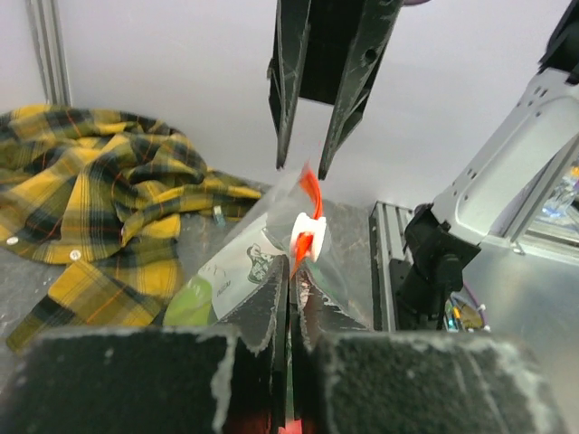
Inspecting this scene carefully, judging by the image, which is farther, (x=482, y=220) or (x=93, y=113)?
(x=93, y=113)

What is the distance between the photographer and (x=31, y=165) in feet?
1.850

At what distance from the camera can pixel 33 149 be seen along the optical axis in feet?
1.873

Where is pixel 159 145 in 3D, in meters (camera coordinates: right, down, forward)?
(-0.231, -0.122, 0.600)

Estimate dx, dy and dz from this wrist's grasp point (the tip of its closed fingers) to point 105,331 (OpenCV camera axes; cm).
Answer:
(-1.7, -0.8, -11.4)

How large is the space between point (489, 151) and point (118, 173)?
48.6 centimetres

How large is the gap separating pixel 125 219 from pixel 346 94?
0.391 meters

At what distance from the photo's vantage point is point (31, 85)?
0.712 metres

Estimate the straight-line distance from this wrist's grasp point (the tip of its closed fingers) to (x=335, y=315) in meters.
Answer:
0.064

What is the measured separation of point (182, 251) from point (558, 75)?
499 mm

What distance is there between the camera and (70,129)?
64.3 cm

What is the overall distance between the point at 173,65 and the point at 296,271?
707 mm

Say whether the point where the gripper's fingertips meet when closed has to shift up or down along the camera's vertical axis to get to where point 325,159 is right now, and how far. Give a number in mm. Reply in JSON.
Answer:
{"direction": "up", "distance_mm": 57}

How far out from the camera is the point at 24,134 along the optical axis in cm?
62.1

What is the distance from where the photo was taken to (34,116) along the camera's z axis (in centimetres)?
64.2

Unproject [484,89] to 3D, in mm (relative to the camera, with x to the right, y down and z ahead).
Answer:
(346, -231, 640)

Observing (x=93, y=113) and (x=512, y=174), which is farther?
(x=93, y=113)

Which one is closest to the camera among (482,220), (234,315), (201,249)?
(234,315)

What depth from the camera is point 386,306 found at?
509 mm

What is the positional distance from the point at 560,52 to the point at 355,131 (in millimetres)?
384

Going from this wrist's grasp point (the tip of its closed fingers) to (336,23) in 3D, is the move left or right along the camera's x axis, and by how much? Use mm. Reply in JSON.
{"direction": "right", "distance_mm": 30}

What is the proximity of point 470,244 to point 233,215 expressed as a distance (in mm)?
370

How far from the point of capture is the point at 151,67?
710 millimetres

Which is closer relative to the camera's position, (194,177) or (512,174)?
(512,174)

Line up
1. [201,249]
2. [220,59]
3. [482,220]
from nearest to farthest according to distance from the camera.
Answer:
1. [482,220]
2. [201,249]
3. [220,59]

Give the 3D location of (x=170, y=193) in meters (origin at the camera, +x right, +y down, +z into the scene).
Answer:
(-0.191, -0.035, 0.542)

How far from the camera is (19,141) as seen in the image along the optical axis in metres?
0.608
